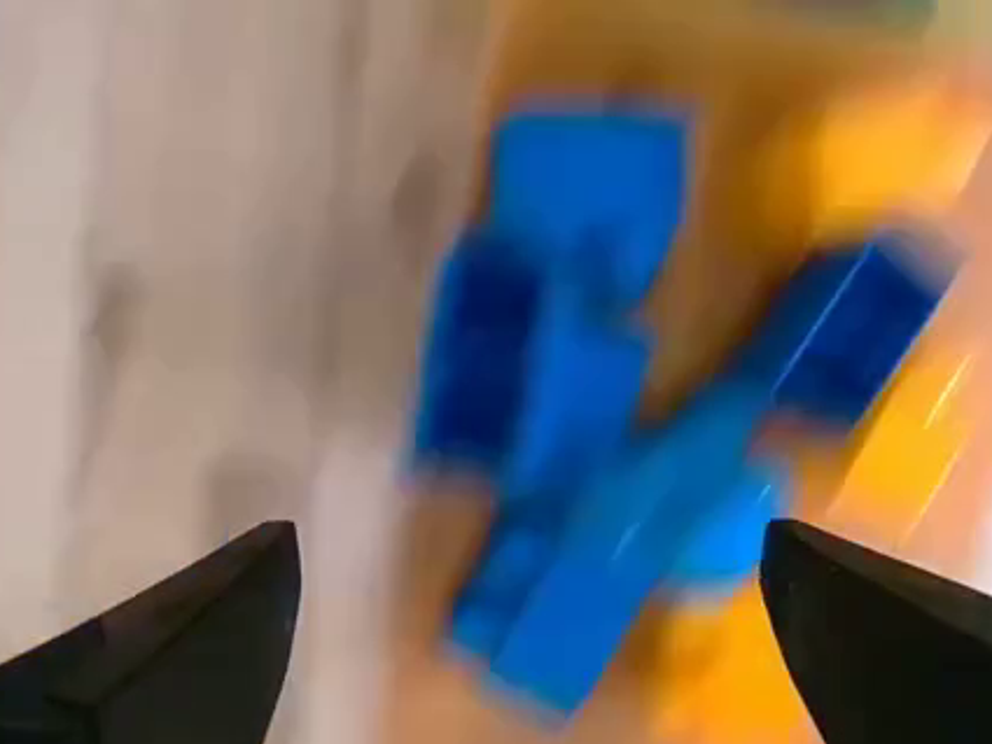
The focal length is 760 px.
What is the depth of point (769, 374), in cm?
24.8
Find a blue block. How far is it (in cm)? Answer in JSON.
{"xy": [860, 299], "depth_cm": 24.2}
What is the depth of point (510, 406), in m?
0.196
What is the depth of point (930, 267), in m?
0.239
